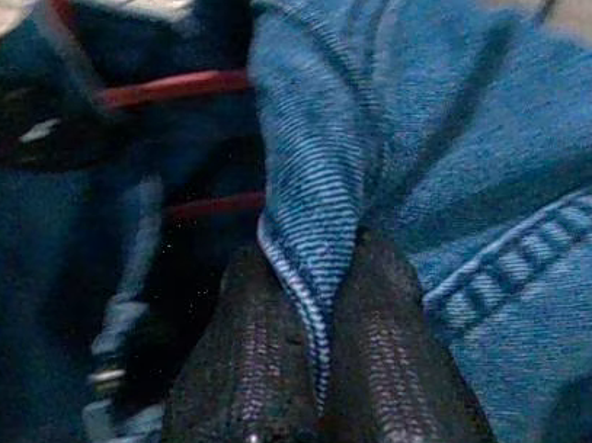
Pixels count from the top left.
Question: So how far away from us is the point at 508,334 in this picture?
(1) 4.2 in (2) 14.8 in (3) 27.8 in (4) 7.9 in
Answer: (1) 4.2 in

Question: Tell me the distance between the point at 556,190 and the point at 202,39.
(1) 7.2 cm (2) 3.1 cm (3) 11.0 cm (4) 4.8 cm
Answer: (3) 11.0 cm

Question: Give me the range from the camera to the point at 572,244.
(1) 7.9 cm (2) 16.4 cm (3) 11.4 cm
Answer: (3) 11.4 cm

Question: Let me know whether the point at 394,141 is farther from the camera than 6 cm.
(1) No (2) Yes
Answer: (2) Yes

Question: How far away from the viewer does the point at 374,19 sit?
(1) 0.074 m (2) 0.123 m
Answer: (2) 0.123 m

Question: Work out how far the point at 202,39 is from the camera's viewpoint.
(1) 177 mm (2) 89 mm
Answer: (1) 177 mm

